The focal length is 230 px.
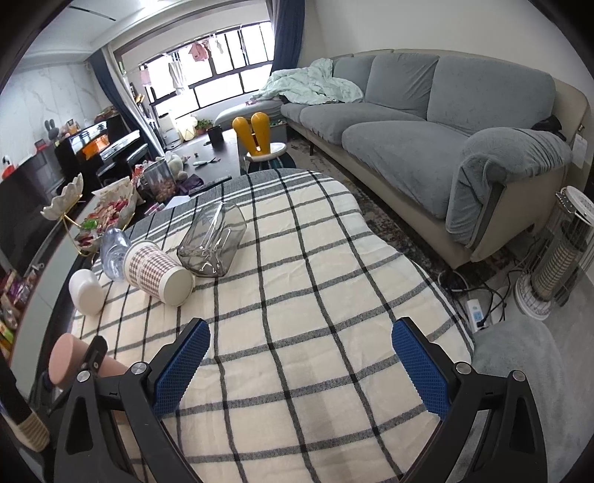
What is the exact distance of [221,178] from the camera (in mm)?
710

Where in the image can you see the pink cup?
(67,357)

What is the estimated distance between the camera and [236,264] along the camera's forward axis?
298 mm

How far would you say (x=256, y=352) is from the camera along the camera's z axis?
20.7 cm

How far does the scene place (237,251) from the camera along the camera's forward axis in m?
0.315

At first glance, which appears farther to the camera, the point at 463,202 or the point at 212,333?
the point at 463,202

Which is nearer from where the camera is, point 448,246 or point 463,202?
point 463,202

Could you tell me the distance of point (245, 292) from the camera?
263 millimetres

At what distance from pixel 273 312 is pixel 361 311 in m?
0.092

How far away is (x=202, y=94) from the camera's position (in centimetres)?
336.0

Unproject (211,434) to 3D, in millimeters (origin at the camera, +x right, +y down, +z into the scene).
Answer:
(-81, 162, 150)

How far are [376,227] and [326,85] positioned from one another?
1.448m

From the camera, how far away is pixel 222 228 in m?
0.293

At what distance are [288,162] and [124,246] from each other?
1313 mm

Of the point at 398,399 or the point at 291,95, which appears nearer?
the point at 398,399

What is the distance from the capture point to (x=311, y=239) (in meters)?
0.305

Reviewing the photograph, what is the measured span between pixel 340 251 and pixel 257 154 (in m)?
1.194

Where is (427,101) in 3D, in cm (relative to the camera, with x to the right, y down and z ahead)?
(78.0, -94.8, 101.1)
